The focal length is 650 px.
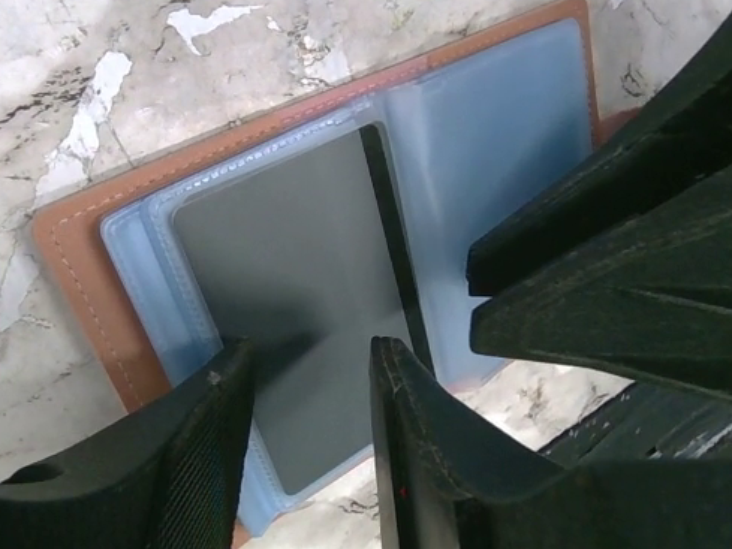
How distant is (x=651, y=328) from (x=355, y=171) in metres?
0.08

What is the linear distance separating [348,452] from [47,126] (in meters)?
0.11

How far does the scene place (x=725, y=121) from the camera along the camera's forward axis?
5.80 inches

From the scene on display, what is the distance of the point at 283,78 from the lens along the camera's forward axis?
0.487 feet

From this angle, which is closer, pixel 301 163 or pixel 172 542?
pixel 172 542

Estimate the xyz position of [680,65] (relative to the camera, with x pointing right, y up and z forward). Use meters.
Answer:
(0.107, 0.072, 0.224)

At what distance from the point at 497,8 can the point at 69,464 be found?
0.15 metres

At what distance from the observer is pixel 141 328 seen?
0.467ft

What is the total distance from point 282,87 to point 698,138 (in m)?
0.10

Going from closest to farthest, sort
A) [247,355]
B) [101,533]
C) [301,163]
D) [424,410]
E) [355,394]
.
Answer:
[101,533]
[424,410]
[247,355]
[301,163]
[355,394]

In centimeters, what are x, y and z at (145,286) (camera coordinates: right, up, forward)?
(-4.7, -0.3, 13.6)

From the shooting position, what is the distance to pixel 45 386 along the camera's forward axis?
140 mm

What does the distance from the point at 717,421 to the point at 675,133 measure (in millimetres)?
223

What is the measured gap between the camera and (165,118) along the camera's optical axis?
0.14 metres

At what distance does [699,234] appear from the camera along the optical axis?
0.13 meters

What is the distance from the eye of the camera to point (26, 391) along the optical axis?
5.43 inches

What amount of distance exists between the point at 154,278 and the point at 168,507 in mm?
72

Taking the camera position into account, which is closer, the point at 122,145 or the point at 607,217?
the point at 122,145

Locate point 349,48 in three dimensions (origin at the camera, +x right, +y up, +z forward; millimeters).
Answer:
(-4, 54, 155)

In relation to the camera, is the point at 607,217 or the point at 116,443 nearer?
the point at 116,443

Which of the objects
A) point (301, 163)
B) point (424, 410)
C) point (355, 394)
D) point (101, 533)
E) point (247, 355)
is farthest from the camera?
point (355, 394)

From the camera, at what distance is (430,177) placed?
16.8 centimetres

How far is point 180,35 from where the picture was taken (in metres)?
0.13
